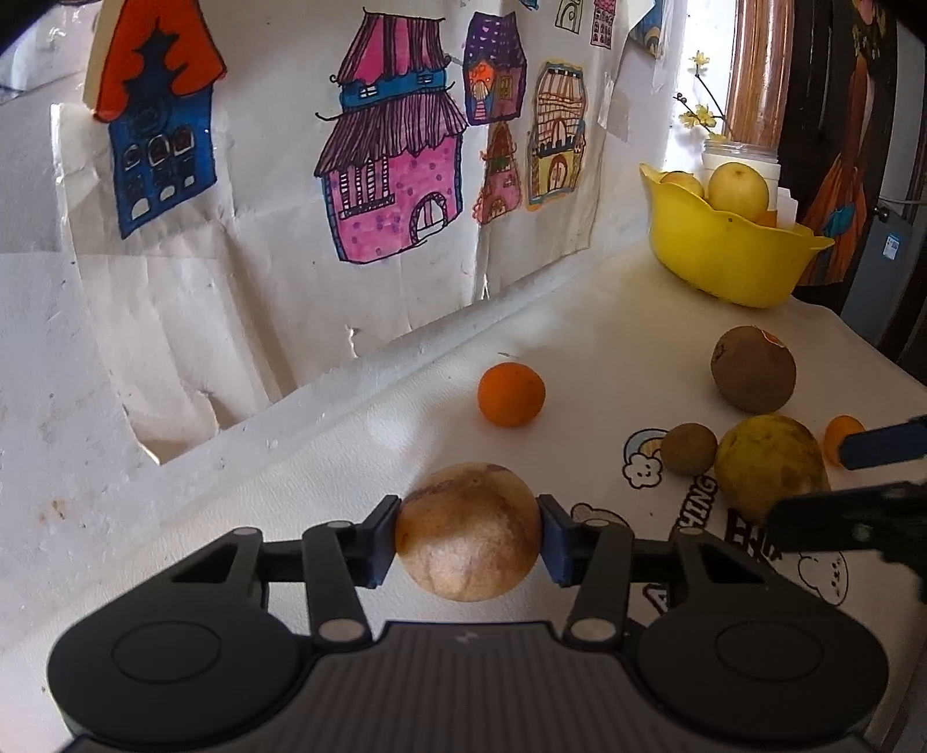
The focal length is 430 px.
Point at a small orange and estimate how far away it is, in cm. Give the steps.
Position in the image: (510, 395)
Endpoints: (477, 394), (545, 394)
Apparent size = 545 - 477 = 68 px
Physical size ≈ 3.4 cm
Distance from the camera = focal length × physical size / apparent size = 430 × 3.4 / 68 = 21.5 cm
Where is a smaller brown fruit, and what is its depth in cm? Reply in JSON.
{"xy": [687, 450], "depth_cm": 18.9}
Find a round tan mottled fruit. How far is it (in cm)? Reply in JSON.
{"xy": [468, 532], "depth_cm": 12.1}
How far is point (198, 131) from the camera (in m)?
0.10
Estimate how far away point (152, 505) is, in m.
0.14
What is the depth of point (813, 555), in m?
0.16
